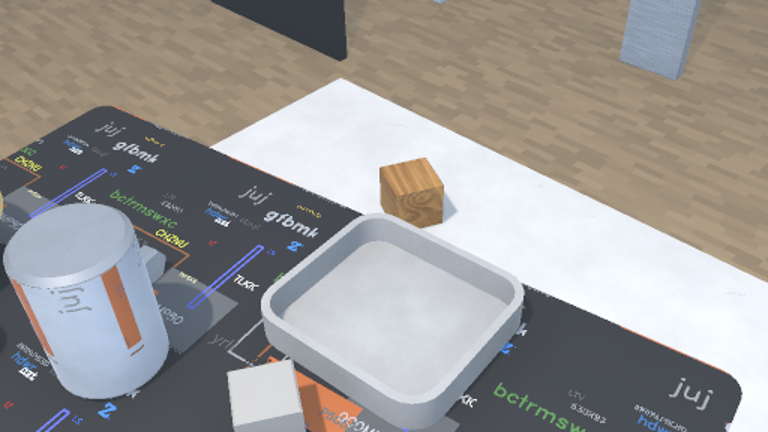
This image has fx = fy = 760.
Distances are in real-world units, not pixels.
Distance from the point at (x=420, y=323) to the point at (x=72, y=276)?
Roughly 23 cm.
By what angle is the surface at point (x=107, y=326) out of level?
Roughly 90 degrees.
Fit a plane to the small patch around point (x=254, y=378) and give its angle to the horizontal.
Roughly 0 degrees.
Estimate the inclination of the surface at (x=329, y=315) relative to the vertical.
Roughly 90 degrees.
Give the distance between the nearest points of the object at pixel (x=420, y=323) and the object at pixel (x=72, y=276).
Roughly 7 cm.
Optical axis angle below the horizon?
Roughly 40 degrees.
